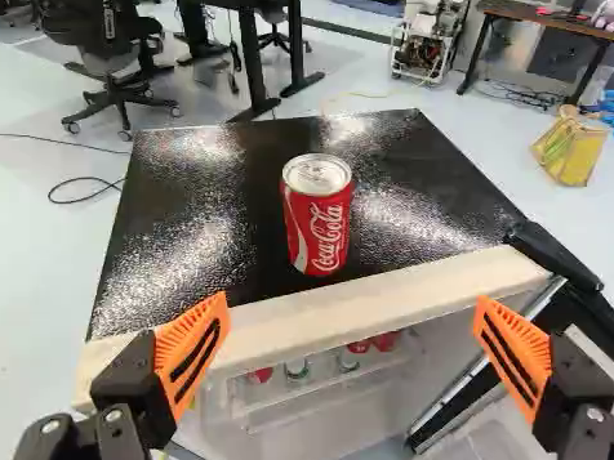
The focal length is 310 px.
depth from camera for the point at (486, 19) 231.5 centimeters.
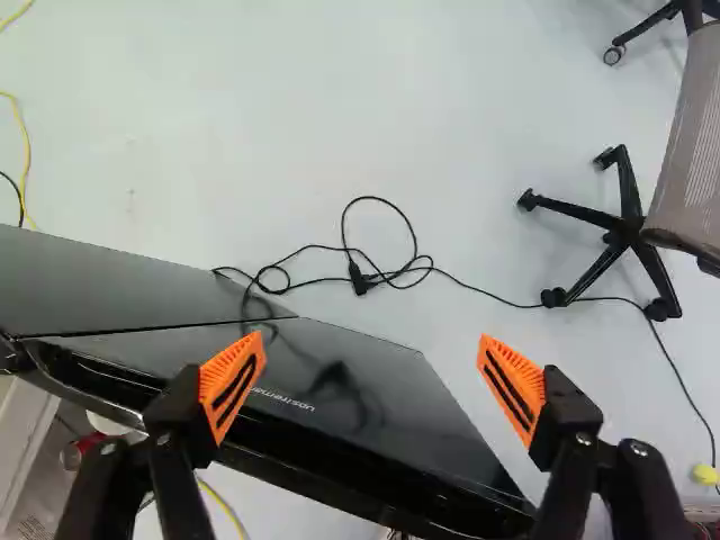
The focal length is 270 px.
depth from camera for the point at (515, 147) 106.2 centimeters.
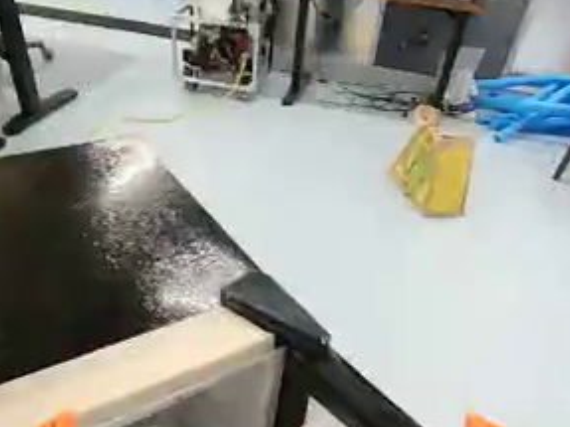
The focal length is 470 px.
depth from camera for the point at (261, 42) 318.9 centimeters.
